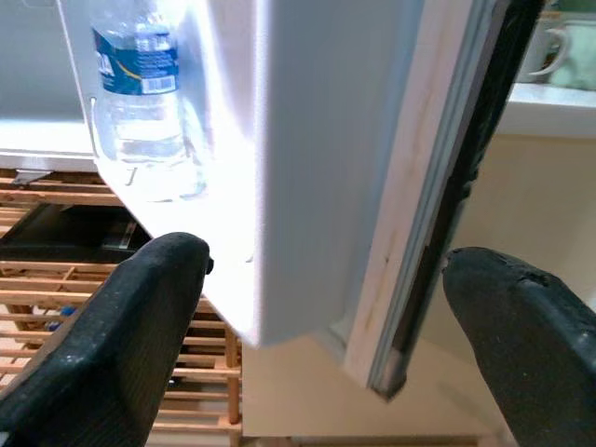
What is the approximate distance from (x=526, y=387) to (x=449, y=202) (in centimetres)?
10.6

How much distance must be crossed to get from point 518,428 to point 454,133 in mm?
111

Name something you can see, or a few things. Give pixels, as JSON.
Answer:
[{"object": "cup", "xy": [549, 52]}]

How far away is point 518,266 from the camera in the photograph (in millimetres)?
79

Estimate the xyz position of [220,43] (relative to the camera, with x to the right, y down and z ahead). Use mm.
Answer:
(-59, -134, 286)

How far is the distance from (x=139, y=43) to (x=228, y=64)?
7.0 centimetres

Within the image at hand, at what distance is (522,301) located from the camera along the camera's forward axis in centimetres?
7.0

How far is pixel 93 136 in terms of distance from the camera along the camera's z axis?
0.352 m

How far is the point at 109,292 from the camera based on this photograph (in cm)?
6.5

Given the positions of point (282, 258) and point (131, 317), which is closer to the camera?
point (131, 317)

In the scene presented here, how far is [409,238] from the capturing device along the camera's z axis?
0.173 metres

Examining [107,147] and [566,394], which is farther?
[107,147]

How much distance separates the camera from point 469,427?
833 mm

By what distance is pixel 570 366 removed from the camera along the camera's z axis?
60 mm

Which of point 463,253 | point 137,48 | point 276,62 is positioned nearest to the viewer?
point 463,253

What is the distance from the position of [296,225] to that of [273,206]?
19 mm

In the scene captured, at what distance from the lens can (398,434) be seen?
33.13 inches

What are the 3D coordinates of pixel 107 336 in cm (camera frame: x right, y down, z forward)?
(-2.9, 1.8, 5.7)
